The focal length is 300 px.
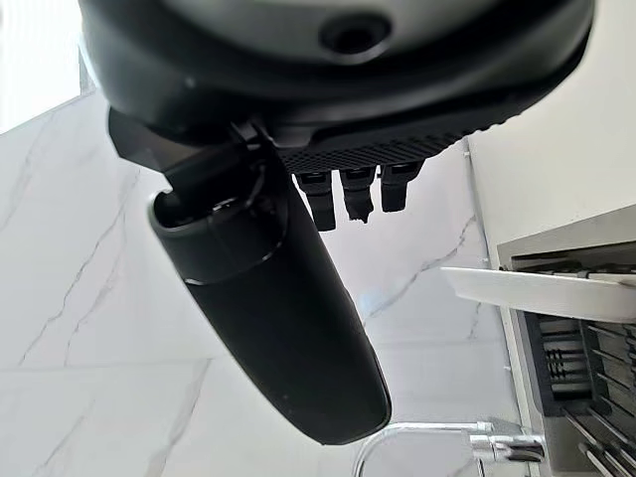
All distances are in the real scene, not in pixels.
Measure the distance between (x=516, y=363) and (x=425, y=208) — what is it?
0.298 m

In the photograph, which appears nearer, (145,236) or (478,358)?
(478,358)

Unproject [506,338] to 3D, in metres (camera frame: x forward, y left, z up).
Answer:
(0.510, -0.321, -0.153)

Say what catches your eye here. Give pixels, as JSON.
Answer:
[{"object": "plate", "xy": [541, 293]}]

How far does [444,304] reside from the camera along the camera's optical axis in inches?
21.58

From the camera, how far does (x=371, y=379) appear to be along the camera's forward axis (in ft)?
0.250

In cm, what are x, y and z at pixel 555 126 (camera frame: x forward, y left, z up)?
(25.7, -20.4, 10.4)

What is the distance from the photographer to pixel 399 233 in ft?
1.900

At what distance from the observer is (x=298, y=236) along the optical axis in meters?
0.060

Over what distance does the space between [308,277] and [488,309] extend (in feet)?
1.847

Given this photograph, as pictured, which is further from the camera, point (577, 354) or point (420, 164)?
point (577, 354)

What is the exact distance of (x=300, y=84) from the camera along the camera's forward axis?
0.150ft

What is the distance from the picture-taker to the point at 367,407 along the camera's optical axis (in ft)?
0.250

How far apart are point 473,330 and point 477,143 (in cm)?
31.8

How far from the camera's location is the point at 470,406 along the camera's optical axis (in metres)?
0.523

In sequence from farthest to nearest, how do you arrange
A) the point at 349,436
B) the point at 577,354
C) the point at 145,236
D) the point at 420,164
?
1. the point at 145,236
2. the point at 577,354
3. the point at 420,164
4. the point at 349,436

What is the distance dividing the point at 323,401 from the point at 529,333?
412 millimetres

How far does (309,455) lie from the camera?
1.951ft
